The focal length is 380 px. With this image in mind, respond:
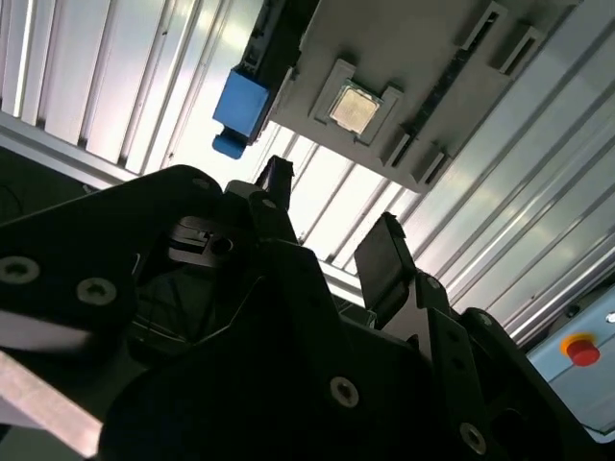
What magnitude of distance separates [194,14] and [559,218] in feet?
1.308

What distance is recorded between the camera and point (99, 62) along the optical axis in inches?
12.97

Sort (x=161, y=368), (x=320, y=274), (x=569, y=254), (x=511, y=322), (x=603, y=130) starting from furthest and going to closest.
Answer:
(x=511, y=322), (x=569, y=254), (x=603, y=130), (x=320, y=274), (x=161, y=368)

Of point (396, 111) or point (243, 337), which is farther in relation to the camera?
point (396, 111)

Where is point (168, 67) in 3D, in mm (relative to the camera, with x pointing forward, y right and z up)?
(330, -120, 140)

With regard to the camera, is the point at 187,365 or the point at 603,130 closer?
the point at 187,365

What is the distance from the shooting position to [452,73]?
303mm

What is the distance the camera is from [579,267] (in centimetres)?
42.0

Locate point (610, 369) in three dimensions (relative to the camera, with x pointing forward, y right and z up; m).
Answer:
(0.454, 0.367, -0.171)

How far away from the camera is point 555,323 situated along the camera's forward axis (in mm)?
445

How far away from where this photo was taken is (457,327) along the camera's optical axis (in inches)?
3.99

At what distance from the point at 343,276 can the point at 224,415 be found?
385 millimetres

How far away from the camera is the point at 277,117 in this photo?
1.118 feet

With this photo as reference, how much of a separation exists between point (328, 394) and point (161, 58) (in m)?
0.339

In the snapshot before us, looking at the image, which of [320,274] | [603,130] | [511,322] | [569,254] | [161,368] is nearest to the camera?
[161,368]

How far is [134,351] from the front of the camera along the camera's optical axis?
0.072 metres

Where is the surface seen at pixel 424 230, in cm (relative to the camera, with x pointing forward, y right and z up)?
(40.6, 12.6, -0.2)

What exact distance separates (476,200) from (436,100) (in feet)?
0.414

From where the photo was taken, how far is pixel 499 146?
35.5 cm

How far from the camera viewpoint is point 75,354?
0.210ft

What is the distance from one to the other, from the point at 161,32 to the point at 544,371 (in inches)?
21.45

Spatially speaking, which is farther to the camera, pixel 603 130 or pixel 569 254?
pixel 569 254

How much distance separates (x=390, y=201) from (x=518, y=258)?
6.46 inches
